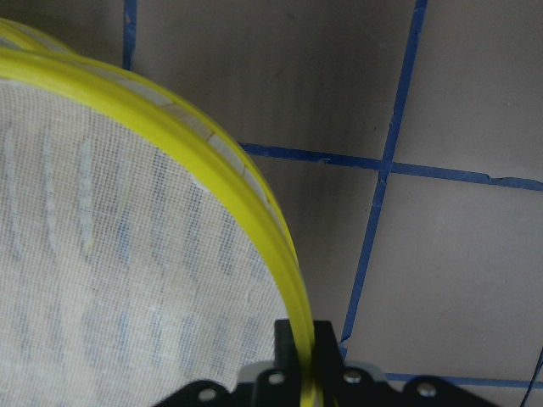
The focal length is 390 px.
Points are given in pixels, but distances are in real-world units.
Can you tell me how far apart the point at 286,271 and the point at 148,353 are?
0.090m

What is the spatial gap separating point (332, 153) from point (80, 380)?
26.4 cm

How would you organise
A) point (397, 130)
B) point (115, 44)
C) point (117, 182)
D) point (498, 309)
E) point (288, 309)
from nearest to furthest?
point (288, 309) → point (117, 182) → point (115, 44) → point (397, 130) → point (498, 309)

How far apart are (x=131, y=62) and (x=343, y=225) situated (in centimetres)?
24.1

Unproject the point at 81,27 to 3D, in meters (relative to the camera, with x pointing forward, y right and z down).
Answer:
(0.318, -0.159, -0.141)

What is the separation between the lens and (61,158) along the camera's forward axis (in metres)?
0.147

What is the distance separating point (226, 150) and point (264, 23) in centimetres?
23.6

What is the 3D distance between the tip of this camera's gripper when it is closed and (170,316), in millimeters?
58

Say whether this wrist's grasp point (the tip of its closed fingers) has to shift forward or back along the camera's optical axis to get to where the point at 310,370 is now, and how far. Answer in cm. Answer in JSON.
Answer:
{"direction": "back", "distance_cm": 2.4}

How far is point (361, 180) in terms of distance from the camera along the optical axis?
1.225 ft

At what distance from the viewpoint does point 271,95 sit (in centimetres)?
34.4

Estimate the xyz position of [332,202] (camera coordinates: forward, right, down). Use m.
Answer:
(0.378, 0.054, 0.001)

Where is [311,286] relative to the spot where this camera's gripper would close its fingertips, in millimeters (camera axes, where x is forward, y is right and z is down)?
(245, 25, 28)

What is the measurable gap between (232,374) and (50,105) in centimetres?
13.3

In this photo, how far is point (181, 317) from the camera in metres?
0.170

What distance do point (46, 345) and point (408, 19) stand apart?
1.134 feet

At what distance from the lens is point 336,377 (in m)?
0.115

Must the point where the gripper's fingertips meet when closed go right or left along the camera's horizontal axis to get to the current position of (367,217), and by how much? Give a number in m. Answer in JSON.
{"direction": "right", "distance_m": 0.079}

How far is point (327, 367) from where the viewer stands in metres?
0.122

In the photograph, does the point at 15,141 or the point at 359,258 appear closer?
the point at 15,141

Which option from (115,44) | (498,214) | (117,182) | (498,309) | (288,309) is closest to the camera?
(288,309)

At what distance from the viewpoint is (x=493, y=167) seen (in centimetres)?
37.8

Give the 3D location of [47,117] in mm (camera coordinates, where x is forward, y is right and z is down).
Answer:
(141, -83, -30)

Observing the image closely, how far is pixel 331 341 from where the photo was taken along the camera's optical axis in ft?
0.455

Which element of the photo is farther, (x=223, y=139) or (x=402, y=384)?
(x=402, y=384)

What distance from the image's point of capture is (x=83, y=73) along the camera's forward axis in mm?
112
